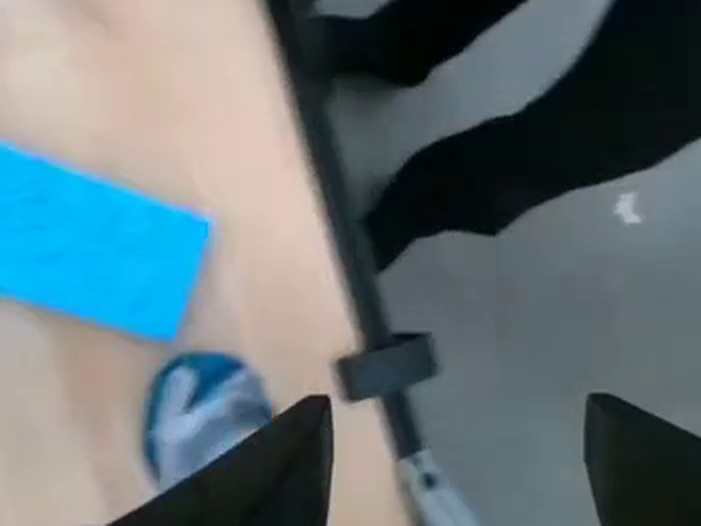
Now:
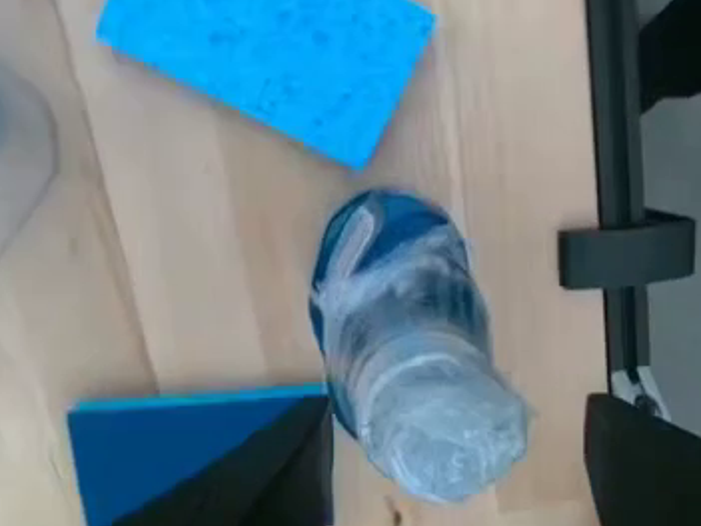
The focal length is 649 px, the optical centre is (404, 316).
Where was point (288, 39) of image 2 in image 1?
[99, 252]
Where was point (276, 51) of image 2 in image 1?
[90, 262]
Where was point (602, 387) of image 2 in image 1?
[392, 473]
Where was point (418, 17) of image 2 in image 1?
[200, 222]
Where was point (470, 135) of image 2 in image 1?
[253, 300]
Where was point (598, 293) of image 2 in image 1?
[375, 400]
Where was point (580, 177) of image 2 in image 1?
[341, 317]
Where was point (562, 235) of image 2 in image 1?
[340, 362]
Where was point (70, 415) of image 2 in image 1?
out of view
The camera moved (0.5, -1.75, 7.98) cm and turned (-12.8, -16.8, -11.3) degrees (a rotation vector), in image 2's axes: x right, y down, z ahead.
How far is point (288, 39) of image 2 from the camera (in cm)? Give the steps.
Same point in image 1: (99, 252)
Lens distortion: small
Corrected for the turn = (99, 252) rotated by (12.8, 16.8, 11.3) degrees = (329, 72)
Shift in x = 329 − 288 = 41 px
Pixels from centre = 329 − 404 = -75 px
Depth = (focal length × move right − pixels from centre × move ahead) / shift = (649 × 0.5 − (-75) × 7.98) / 41 = (324.5 − (-598.5)) / 41 = 923 / 41 = 22.5 cm
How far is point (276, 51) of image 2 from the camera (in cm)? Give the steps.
Same point in image 1: (90, 262)
Lens distortion: small
Corrected for the turn = (90, 262) rotated by (12.8, 16.8, 11.3) degrees = (320, 81)
Shift in x = 320 − 276 = 44 px
Pixels from centre = 320 − 404 = -84 px
Depth = (focal length × move right − pixels from centre × move ahead) / shift = (649 × 0.5 − (-84) × 7.98) / 44 = (324.5 − (-670.32)) / 44 = 994.82 / 44 = 22.6 cm
